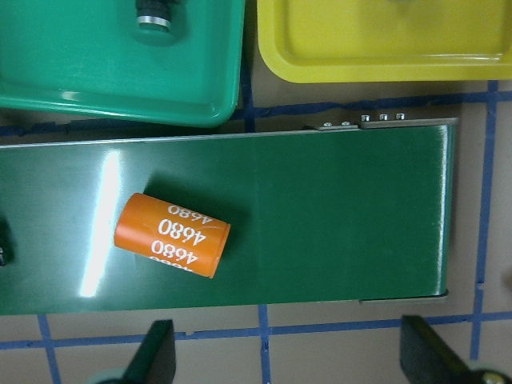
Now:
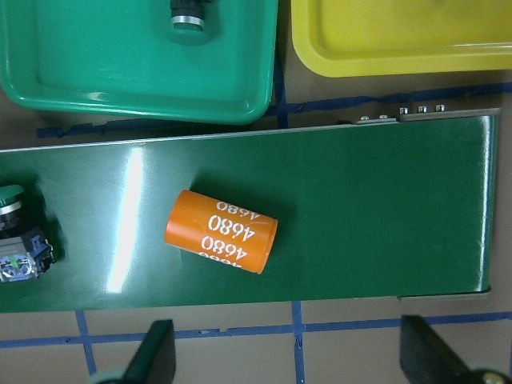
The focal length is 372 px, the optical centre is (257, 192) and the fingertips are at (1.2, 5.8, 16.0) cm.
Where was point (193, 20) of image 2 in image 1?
[159, 21]
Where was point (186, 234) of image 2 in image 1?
[135, 238]
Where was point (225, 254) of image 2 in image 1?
[175, 258]
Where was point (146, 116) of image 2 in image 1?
[111, 116]
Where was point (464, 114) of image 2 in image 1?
[423, 122]
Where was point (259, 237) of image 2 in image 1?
[210, 241]
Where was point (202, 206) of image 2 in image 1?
[152, 209]
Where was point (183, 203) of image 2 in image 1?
[134, 206]
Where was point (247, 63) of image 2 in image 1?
[215, 66]
